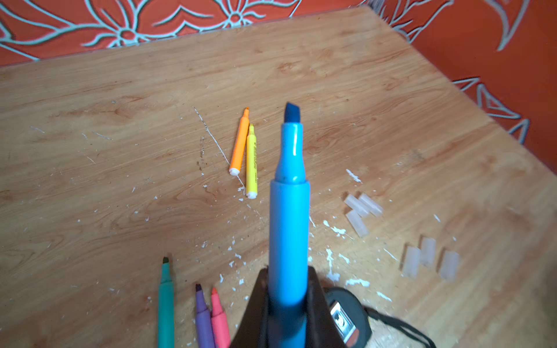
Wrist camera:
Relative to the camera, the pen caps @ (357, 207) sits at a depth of 285 mm.
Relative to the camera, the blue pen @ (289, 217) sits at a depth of 67 mm.
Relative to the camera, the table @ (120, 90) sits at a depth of 338 mm.
